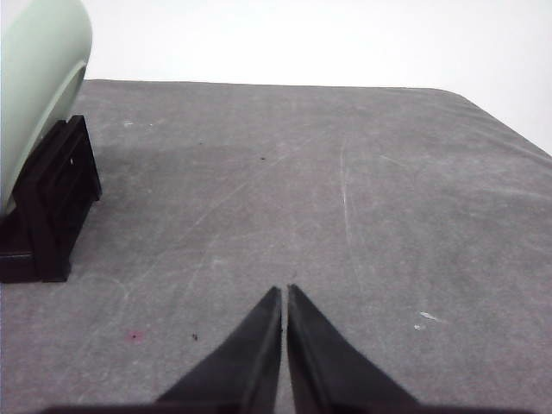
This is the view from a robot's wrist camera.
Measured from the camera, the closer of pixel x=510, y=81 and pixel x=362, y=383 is pixel x=362, y=383.
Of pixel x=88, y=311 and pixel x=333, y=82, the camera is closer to pixel x=88, y=311.
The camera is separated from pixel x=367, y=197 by 398 mm.
